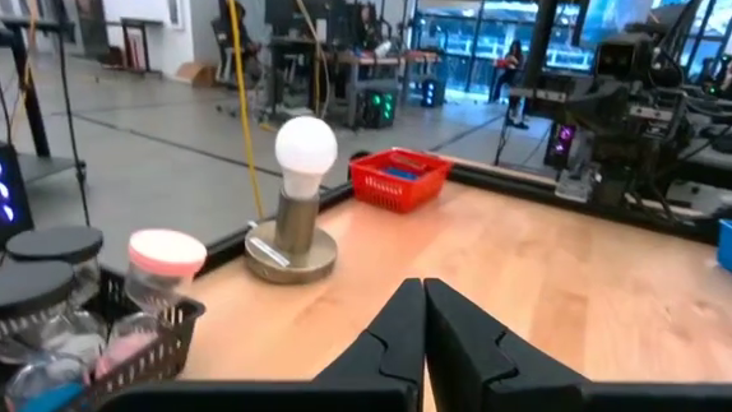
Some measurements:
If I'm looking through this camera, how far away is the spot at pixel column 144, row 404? That's 0.035 meters.
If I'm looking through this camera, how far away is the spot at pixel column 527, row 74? That's 1.120 meters.
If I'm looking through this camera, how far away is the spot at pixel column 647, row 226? That's 0.631 meters.
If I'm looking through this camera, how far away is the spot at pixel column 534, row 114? That's 1.098 meters.
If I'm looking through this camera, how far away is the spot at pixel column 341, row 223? That's 0.554 meters.
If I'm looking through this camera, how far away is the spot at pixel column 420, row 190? That's 0.607 meters.
